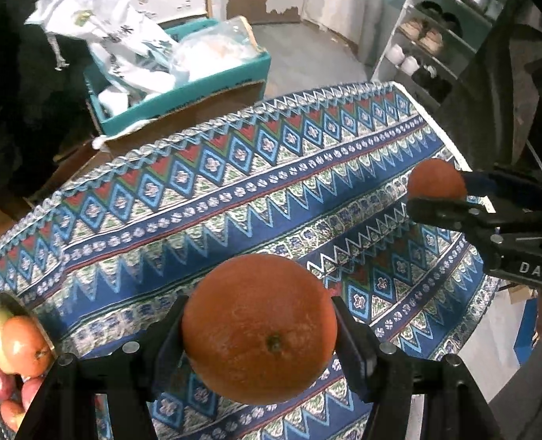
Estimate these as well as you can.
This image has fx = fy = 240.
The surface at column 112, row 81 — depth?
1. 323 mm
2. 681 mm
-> 1. 323 mm
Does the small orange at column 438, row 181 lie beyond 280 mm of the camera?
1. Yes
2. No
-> 2. No
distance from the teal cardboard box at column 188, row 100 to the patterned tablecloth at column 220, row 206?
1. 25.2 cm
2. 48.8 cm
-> 1. 25.2 cm
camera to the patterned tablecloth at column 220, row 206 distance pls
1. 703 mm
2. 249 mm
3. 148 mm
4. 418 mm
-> 2. 249 mm
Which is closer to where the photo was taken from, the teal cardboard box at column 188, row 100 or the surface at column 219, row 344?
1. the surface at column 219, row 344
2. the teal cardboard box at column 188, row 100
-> 1. the surface at column 219, row 344
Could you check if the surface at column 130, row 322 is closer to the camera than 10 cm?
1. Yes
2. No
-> 2. No
